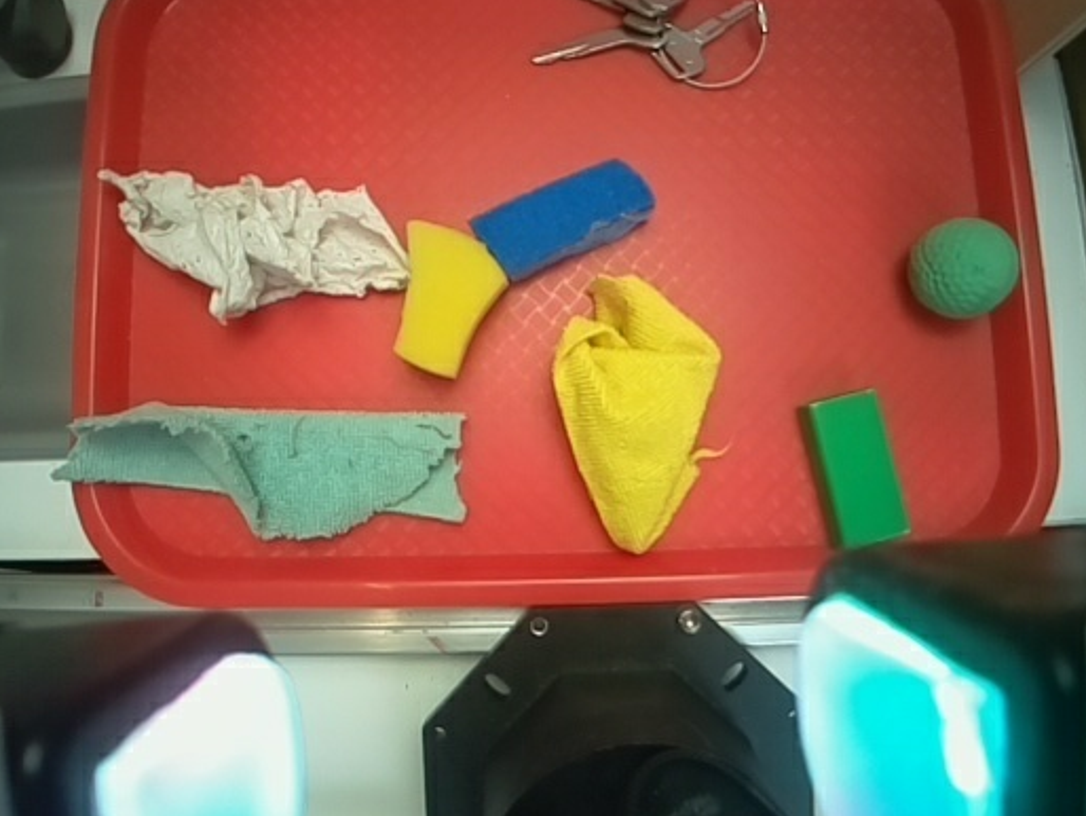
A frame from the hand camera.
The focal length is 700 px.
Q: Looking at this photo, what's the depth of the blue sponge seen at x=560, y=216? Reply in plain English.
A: Around 0.282 metres.
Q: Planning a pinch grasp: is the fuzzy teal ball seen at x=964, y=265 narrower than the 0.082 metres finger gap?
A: Yes.
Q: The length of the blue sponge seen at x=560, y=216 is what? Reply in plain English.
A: I'd put the blue sponge seen at x=560, y=216 at 0.069 metres.
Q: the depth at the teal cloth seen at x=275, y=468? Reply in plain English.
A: It's roughly 0.285 metres from the lens.
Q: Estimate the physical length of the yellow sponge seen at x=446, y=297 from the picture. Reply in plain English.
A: Best guess, 0.058 metres.
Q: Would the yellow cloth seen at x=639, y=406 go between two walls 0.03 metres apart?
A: No.
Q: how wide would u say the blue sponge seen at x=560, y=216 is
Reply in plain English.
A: Close to 0.030 metres.
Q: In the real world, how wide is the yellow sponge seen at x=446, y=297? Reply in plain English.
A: Close to 0.035 metres.
